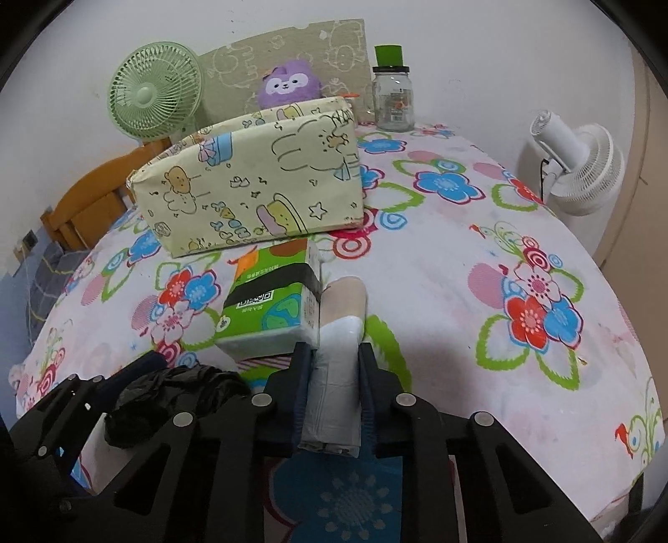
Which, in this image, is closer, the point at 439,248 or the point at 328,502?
the point at 328,502

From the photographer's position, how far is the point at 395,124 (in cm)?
42.1

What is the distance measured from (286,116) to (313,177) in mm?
155

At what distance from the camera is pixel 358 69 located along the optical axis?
0.444 meters

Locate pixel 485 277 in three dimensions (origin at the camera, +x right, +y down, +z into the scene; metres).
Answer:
(0.107, -0.007, 0.156)

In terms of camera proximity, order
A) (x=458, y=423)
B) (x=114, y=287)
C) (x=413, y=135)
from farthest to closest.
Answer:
(x=413, y=135)
(x=114, y=287)
(x=458, y=423)

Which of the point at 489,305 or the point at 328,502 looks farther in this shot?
the point at 489,305

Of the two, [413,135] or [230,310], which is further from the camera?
[413,135]

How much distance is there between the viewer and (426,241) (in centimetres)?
19.0

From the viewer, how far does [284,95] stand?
0.407 metres

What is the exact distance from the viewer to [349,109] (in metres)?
0.143

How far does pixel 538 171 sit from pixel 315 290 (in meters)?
0.873

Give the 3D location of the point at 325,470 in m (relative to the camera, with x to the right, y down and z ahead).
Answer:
(-0.003, 0.083, 0.094)

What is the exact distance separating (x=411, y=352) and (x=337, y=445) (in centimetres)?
6.4

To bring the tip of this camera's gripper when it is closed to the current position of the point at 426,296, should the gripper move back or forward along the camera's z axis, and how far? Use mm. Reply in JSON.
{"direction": "forward", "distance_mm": 25}

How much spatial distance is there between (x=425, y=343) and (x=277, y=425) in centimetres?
9.3

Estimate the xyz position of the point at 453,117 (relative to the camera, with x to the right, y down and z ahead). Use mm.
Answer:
(314, -439, 506)

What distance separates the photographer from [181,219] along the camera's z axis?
190 mm

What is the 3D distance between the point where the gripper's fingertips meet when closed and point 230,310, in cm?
6.3

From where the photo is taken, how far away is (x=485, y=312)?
0.455 feet

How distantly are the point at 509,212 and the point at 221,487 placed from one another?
28.9cm

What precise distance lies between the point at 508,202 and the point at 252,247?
0.266 metres

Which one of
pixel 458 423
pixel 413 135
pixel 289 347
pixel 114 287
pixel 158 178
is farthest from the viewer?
pixel 413 135

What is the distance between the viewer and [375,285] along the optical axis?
0.168 metres

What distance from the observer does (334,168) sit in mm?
168

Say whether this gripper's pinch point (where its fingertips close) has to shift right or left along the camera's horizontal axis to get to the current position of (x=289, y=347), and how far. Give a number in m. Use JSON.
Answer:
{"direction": "left", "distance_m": 0.023}

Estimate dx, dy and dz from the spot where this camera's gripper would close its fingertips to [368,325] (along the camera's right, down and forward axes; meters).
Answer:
(0.020, -0.014, 0.018)
